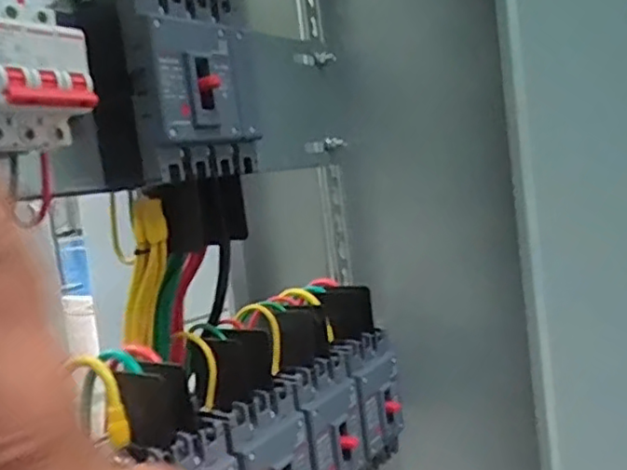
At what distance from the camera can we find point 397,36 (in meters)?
0.66

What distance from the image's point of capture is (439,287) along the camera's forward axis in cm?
73.7

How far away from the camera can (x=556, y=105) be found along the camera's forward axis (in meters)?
0.92

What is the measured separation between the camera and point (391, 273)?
2.476 ft

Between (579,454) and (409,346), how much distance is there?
904 millimetres

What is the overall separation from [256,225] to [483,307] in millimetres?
280

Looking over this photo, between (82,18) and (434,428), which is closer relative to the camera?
(82,18)

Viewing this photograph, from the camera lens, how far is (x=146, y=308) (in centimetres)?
46.7

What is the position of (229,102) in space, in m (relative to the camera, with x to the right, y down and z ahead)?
(-0.059, -0.094, 0.459)

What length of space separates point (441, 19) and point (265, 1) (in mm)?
253

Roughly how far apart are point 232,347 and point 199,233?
9.1 centimetres

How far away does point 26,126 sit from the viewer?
1.172 ft

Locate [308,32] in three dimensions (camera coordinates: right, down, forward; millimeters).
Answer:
(-5, -217, 686)

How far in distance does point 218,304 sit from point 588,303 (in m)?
0.94

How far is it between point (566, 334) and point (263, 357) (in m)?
0.99

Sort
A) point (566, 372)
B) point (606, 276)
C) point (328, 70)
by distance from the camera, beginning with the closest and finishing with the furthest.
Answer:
1. point (328, 70)
2. point (606, 276)
3. point (566, 372)

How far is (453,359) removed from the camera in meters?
0.77

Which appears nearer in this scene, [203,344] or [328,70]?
[203,344]

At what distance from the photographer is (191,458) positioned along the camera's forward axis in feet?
1.42

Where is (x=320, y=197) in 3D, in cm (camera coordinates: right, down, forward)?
(0.8, -4.0, 68.7)

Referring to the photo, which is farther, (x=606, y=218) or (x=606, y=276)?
(x=606, y=276)

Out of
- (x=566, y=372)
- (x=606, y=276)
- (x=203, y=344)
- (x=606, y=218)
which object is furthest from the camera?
(x=566, y=372)

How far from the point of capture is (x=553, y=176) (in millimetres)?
1039
